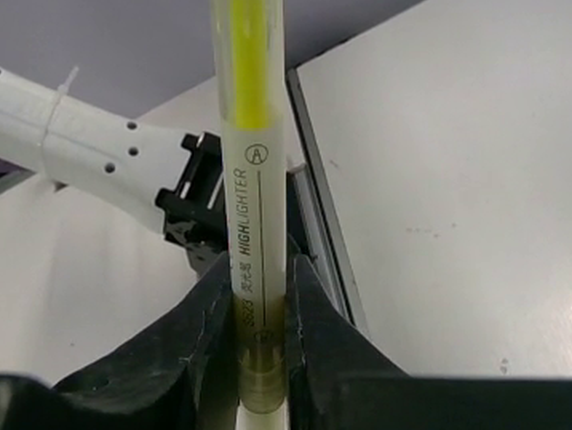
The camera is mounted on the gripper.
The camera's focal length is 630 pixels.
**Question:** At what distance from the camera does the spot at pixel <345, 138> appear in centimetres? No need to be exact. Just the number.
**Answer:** 59

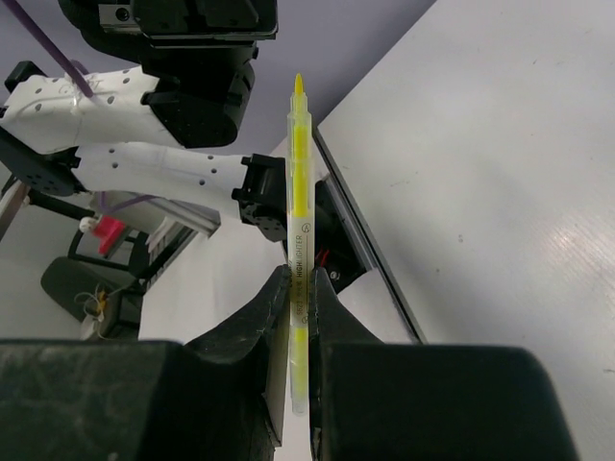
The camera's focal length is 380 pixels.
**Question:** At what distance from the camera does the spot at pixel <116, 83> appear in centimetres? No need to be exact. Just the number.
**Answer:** 32

